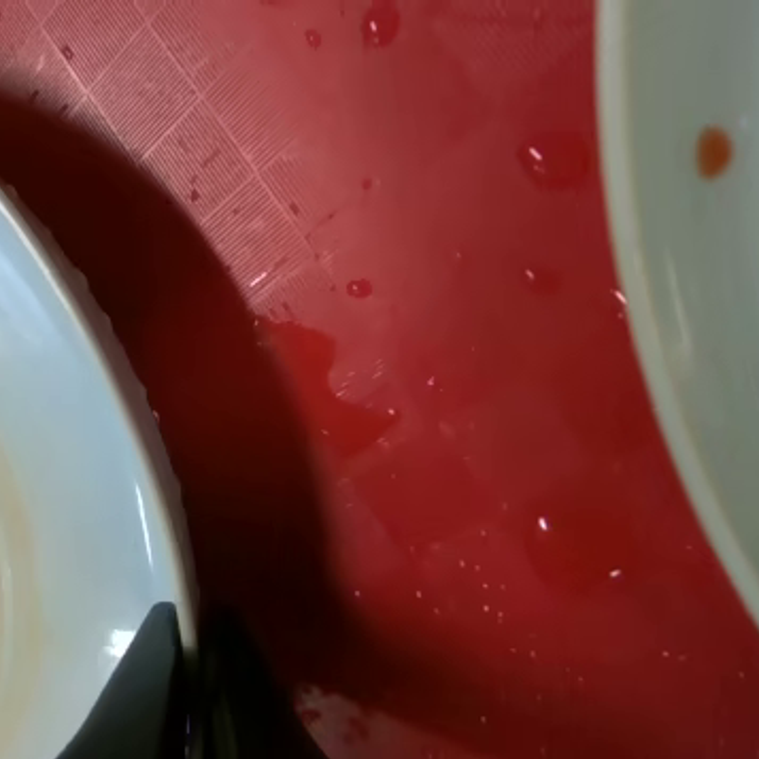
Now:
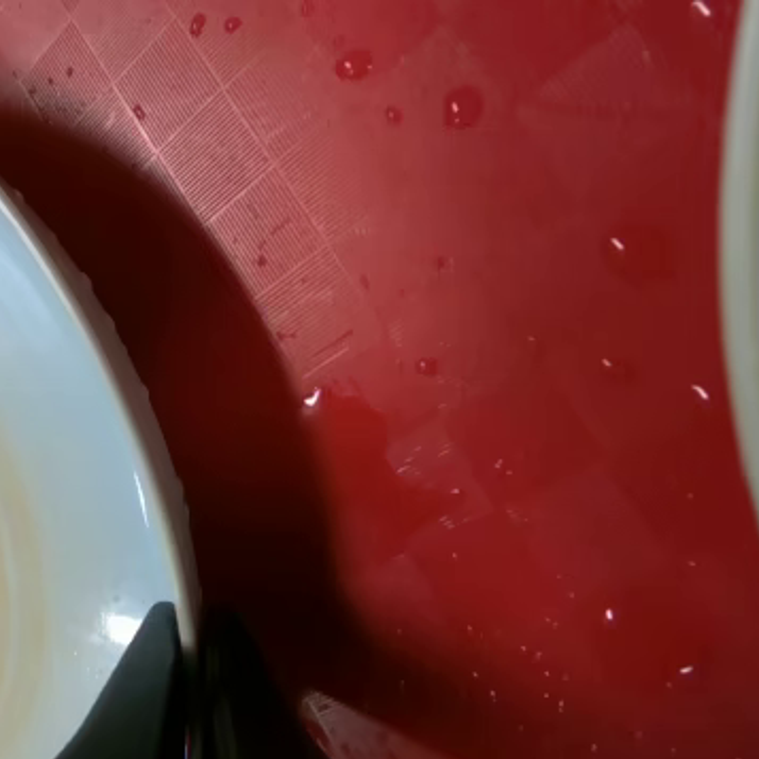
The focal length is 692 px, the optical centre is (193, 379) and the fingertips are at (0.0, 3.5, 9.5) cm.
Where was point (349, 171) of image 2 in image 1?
[274, 97]
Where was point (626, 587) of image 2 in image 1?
[557, 496]
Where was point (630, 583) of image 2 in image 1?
[560, 491]
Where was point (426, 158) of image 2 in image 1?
[346, 79]
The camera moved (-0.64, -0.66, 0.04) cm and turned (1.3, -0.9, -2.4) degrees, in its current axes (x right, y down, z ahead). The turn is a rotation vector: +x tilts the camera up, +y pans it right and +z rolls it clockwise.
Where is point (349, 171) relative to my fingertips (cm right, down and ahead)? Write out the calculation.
Match in image 1: (274, 97)
Lens distortion: small
Corrected for the turn = (274, 97) rotated by (-1.3, 0.9, 2.4) degrees = (296, 118)
Disparity in x = 296 - 349 = -53 px
Pixels from centre = 296 - 193 = 103 px
Depth = (focal length * move right - pixels from centre * move ahead) / disparity = (692 * (-0.64) - 103 * 0.04) / (-53) = (-442.88 - 4.12) / (-53) = -447 / (-53) = 8.4 cm
Right of the camera = (x - centre x) * depth / focal length = (349 - 193) * 8.4 / 692 = 1.9 cm
Down from the camera = (y - centre y) * depth / focal length = (171 - 379) * 8.4 / 692 = -2.5 cm
From the fingertips = (right, down, depth) - fingertips = (1.9, -2.5, 8.4) - (0.0, 3.5, 9.5) = (1.9, -6.0, -1.1) cm
Is that point where the fingertips would close? no
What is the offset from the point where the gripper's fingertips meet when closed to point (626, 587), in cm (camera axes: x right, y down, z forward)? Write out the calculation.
Match in image 1: (557, 496)
Lens distortion: small
Corrected for the turn = (557, 496) rotated by (-1.3, 0.9, 2.4) degrees = (567, 529)
Disparity in x = 567 - 626 = -59 px
Pixels from centre = 567 - 193 = 374 px
Depth = (focal length * move right - pixels from centre * move ahead) / disparity = (692 * (-0.64) - 374 * 0.04) / (-59) = (-442.88 - 14.96) / (-59) = -457.84 / (-59) = 7.8 cm
Right of the camera = (x - centre x) * depth / focal length = (626 - 193) * 7.8 / 692 = 4.9 cm
Down from the camera = (y - centre y) * depth / focal length = (587 - 379) * 7.8 / 692 = 2.3 cm
From the fingertips = (right, down, depth) - fingertips = (4.9, 2.3, 7.8) - (0.0, 3.5, 9.5) = (4.9, -1.2, -1.7) cm
Is that point where the fingertips would close? maybe
